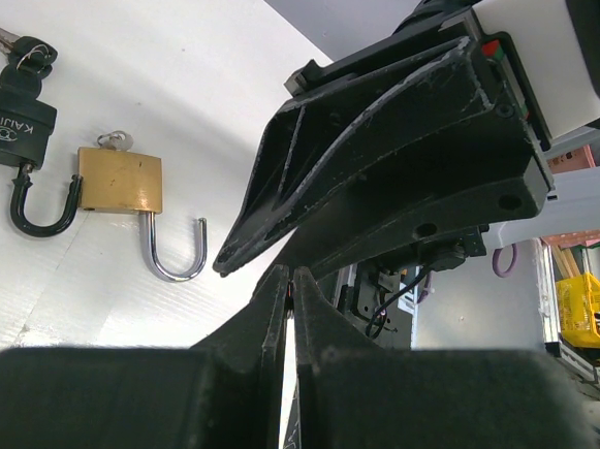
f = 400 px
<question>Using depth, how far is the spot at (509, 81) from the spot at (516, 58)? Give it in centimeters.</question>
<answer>I'd say 0.9 centimeters.</answer>
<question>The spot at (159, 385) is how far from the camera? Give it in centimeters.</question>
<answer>Close to 3.2 centimeters.</answer>
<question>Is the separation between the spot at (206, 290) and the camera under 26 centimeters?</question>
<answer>No</answer>
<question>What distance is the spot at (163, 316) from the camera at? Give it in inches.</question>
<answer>Roughly 13.2 inches.</answer>
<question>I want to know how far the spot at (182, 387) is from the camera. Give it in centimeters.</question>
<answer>I'd say 3.2 centimeters.</answer>
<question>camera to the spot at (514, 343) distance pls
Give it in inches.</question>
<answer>That's 27.3 inches.</answer>
